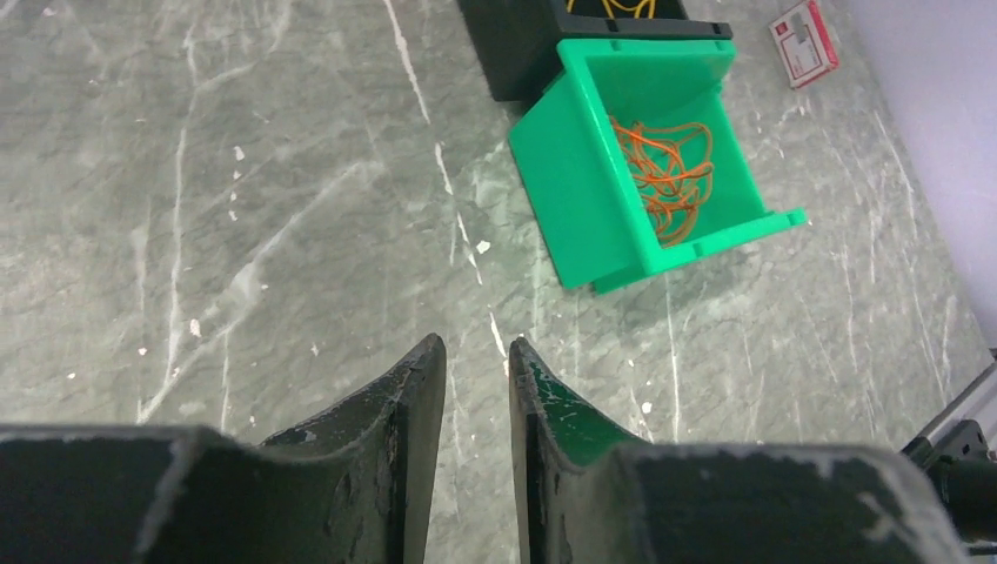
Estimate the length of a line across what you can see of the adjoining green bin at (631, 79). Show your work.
True span ~ 11.8 cm
Edge pixels: (606, 40), (687, 262)
Span in the image = sqrt((687 - 606)**2 + (262 - 40)**2) = 236 px
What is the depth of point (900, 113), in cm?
62.9
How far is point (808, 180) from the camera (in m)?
0.464
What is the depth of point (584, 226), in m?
0.268
